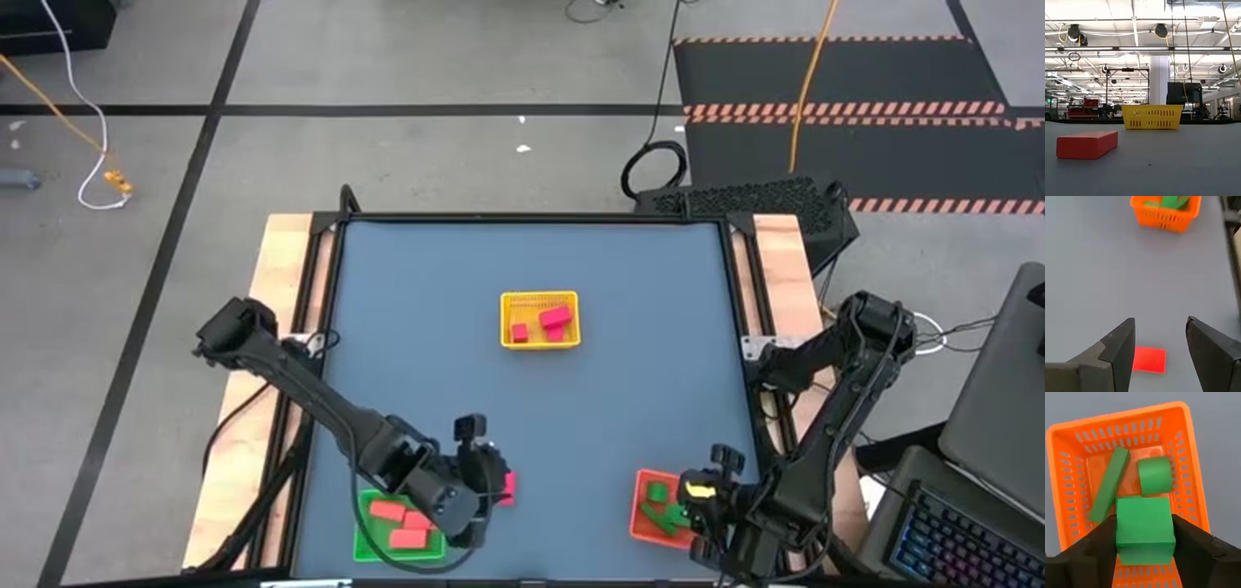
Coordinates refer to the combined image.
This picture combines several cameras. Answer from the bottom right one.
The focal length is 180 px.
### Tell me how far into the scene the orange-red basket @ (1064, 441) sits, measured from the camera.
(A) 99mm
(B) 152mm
(B)

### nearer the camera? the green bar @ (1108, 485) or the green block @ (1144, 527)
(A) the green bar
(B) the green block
(B)

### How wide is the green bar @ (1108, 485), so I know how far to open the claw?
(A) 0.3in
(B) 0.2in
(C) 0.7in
(C)

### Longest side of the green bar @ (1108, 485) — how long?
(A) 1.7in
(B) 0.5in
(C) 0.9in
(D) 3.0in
(D)

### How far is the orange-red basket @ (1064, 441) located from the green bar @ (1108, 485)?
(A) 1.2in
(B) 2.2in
(B)

